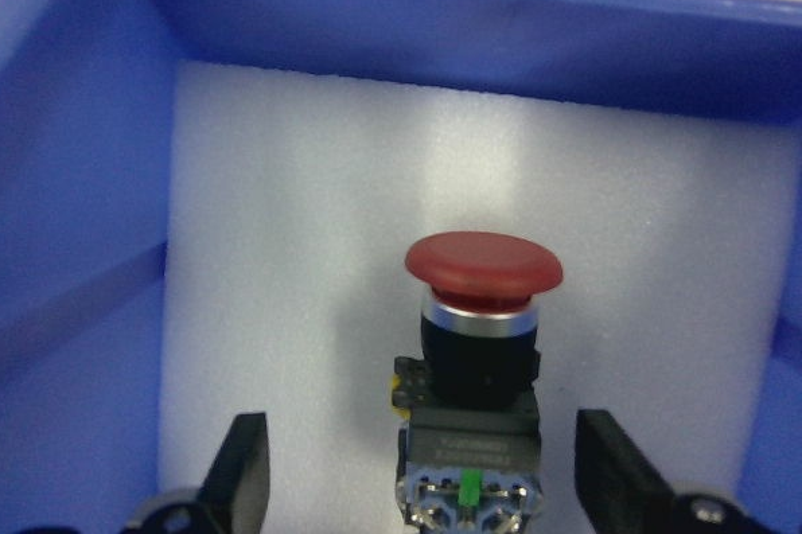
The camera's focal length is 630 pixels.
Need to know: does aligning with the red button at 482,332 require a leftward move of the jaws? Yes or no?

no

